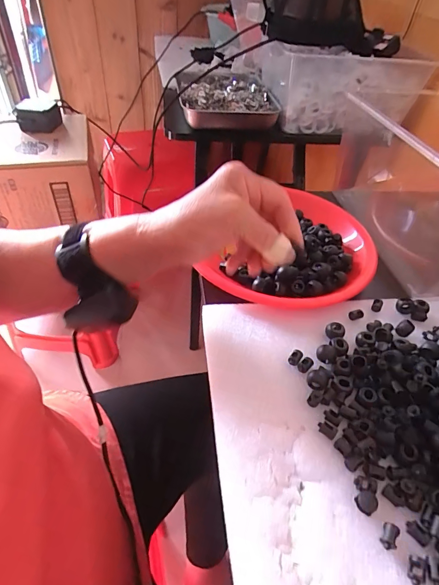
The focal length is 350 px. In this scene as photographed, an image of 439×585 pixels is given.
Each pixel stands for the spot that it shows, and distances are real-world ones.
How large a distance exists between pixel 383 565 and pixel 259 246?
23.1cm

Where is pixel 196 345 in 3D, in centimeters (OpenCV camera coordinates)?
(-7.9, 17.9, 120.0)

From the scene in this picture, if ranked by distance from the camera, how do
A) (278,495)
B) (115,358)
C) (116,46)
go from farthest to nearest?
(116,46), (115,358), (278,495)

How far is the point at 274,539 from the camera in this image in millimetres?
227

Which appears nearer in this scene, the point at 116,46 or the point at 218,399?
the point at 218,399

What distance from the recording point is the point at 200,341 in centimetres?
118.7

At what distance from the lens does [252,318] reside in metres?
0.353

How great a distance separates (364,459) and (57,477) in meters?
0.210

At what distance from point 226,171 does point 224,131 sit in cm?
44.6

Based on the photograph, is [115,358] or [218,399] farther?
[115,358]

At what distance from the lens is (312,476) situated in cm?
25.9

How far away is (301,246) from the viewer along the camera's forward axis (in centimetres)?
32.3

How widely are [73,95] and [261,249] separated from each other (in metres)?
1.526

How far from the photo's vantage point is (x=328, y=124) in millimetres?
718

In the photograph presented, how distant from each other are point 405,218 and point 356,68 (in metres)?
0.296

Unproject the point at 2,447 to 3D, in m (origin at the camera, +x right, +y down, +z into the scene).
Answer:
(-0.121, 0.087, 0.198)

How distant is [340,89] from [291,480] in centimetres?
70.0

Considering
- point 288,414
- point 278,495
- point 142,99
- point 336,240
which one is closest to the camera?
point 278,495

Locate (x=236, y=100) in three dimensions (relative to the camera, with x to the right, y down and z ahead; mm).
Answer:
(31, -362, 669)

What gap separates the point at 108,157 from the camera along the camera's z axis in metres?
1.121

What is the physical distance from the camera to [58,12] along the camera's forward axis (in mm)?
1234

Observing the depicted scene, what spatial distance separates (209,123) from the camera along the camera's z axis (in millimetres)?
673

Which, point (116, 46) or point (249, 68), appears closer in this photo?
point (249, 68)
